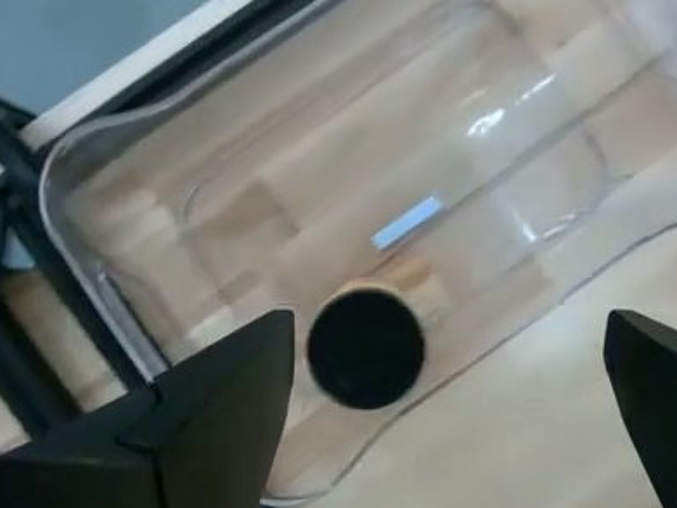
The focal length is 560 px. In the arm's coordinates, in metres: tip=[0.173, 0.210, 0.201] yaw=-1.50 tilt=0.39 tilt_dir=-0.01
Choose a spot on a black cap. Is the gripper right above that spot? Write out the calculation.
Black cap: pixel (362, 347)
Going straight down, the gripper lands at: (410, 283)
Error right in the picture ≈ -0.022 m
Error up in the picture ≈ -0.019 m
Picture right, in the arm's axes = (cos(yaw), sin(yaw)) = (cos(-1.50), sin(-1.50)) = (0.071, -0.997)
Picture up, in the arm's axes = (-sin(yaw), cos(yaw)) = (0.997, 0.071)
Move = error right * picture right + error up * picture up = -0.022 * (0.071, -0.997) + (-0.019) * (0.997, 0.071) = (-0.021, 0.021) m
Target = tip + move = (0.173, 0.210) + (-0.021, 0.021) = (0.152, 0.231) m
Length of the move = sqrt((-0.021)^2 + 0.021^2) = 0.030 m
Lined up (within 0.02 m)? 0.030 >= 0.02, so no
